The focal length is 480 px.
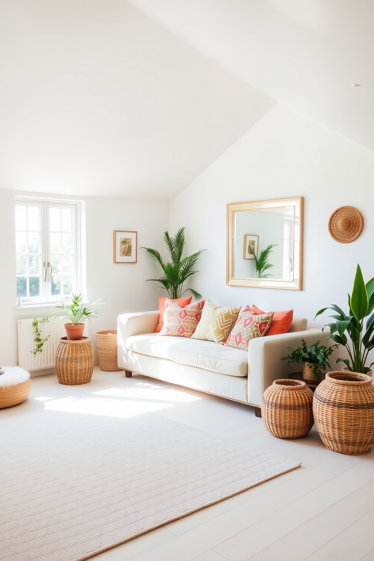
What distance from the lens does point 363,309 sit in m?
3.55

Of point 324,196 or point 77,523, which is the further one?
point 324,196

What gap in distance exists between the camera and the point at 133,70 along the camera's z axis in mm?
4176

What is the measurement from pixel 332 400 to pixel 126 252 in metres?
3.57

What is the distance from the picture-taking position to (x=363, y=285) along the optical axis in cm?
353

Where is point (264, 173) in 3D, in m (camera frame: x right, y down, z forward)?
(0.86, -1.19, 5.35)

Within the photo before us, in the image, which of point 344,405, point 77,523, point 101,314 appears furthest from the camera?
point 101,314

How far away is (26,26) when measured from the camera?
345 centimetres

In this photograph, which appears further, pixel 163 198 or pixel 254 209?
pixel 163 198

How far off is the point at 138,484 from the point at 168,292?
3.71 metres

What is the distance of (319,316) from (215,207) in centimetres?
190

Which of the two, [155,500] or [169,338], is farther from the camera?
[169,338]

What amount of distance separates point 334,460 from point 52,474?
180 cm

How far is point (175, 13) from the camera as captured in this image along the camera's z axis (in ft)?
11.1

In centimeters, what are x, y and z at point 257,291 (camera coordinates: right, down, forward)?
(80, 13, 545)

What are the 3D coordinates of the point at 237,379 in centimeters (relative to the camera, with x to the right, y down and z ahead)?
(43, 85, 416)

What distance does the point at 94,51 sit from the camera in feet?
12.6

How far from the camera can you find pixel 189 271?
6.25m

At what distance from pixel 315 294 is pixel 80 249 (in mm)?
2805

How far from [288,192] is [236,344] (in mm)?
1739

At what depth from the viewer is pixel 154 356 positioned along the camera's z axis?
5.04 meters

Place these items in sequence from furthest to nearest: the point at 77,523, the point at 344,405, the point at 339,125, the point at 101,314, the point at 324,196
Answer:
the point at 101,314
the point at 324,196
the point at 339,125
the point at 344,405
the point at 77,523

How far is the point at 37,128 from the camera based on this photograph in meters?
4.42
